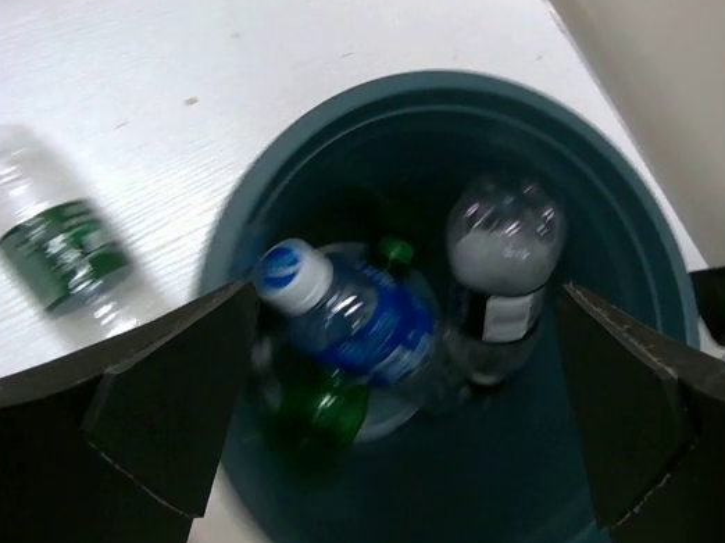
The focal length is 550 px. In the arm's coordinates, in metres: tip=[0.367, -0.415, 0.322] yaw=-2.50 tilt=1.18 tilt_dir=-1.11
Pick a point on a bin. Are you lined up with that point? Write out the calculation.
Bin: pixel (481, 482)
Spot straight below the gripper: (299, 335)
Gap right in the image ≈ 0.116 m
Gap up in the image ≈ -0.083 m
Image right, in the arm's axes = (cos(yaw), sin(yaw)) = (cos(-2.50), sin(-2.50)) = (-0.801, -0.598)
Image up, in the arm's axes = (-sin(yaw), cos(yaw)) = (0.598, -0.801)
Move = gap right × image right + gap up × image up = 0.116 × (-0.801, -0.598) + (-0.083) × (0.598, -0.801) = (-0.143, -0.003) m
Target = tip + move = (0.367, -0.415) + (-0.143, -0.003) = (0.224, -0.418) m
Length of the move = √((-0.143)² + (-0.003)²) = 0.143 m
Lined up (within 0.02 m)? 0.143 ≥ 0.02, so no
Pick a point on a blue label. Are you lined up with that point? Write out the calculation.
Blue label: pixel (395, 340)
Spot straight below the gripper: (299, 335)
Gap right in the image ≈ 0.057 m
Gap up in the image ≈ 0.000 m
Image right, in the arm's axes = (cos(yaw), sin(yaw)) = (cos(-2.50), sin(-2.50)) = (-0.801, -0.598)
Image up, in the arm's axes = (-sin(yaw), cos(yaw)) = (0.598, -0.801)
Move = gap right × image right + gap up × image up = 0.057 × (-0.801, -0.598) + 0.000 × (0.598, -0.801) = (-0.046, -0.034) m
Target = tip + move = (0.367, -0.415) + (-0.046, -0.034) = (0.321, -0.449) m
Length of the move = √((-0.046)² + (-0.034)²) = 0.057 m
Lined up (within 0.02 m)? 0.057 ≥ 0.02, so no
